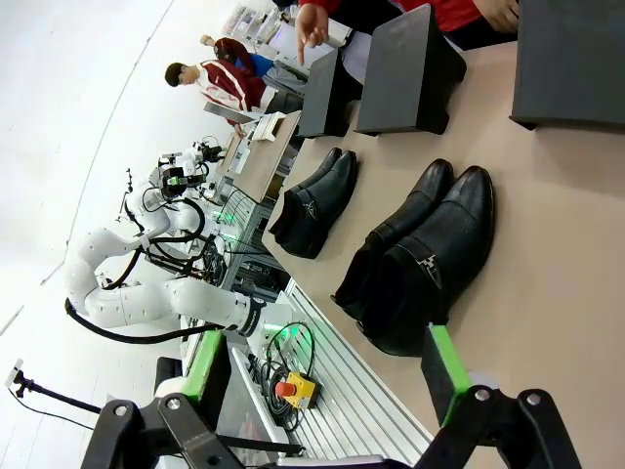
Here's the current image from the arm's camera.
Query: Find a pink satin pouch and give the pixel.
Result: Pink satin pouch not visible
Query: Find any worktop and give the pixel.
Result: (567, 293)
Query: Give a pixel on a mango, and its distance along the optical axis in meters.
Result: Not visible
